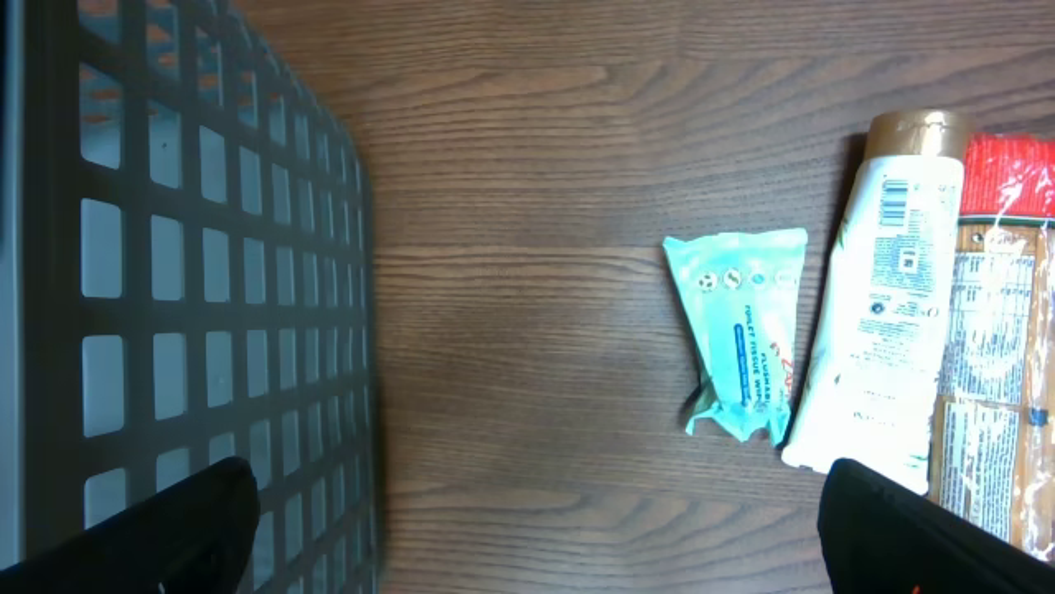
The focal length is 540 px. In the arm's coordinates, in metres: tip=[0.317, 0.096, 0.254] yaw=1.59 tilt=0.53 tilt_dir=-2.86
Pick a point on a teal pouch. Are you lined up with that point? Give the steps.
Teal pouch: pixel (734, 269)
Going straight down, the gripper lands at: (586, 373)
Gap right in the image: about 0.088 m
Gap up in the image: about 0.065 m
Image right, in the arm's axes = (cos(yaw), sin(yaw)) = (cos(1.59), sin(1.59)) = (-0.019, 1.000)
Image up, in the arm's axes = (-sin(yaw), cos(yaw)) = (-1.000, -0.019)
Move = gap right * image right + gap up * image up = 0.088 * (-0.019, 1.000) + 0.065 * (-1.000, -0.019) = (-0.067, 0.087) m
Goal = tip + move = (0.317, 0.096) + (-0.067, 0.087) = (0.250, 0.183) m
Length of the move = sqrt((-0.067)^2 + 0.087^2) = 0.110 m
Lined up (within 0.02 m)? 0.110 >= 0.02, so no
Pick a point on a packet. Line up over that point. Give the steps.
Packet: pixel (991, 447)
Going straight down, the gripper lands at: (586, 373)
Gap right in the image: about 0.220 m
Gap up in the image: about -0.032 m
Image right, in the arm's axes = (cos(yaw), sin(yaw)) = (cos(1.59), sin(1.59)) = (-0.019, 1.000)
Image up, in the arm's axes = (-sin(yaw), cos(yaw)) = (-1.000, -0.019)
Move = gap right * image right + gap up * image up = 0.220 * (-0.019, 1.000) + (-0.032) * (-1.000, -0.019) = (0.028, 0.221) m
Goal = tip + move = (0.317, 0.096) + (0.028, 0.221) = (0.345, 0.317) m
Length of the move = sqrt(0.028^2 + 0.221^2) = 0.223 m
Lined up before moving (within 0.02 m)? 0.223 >= 0.02, so no
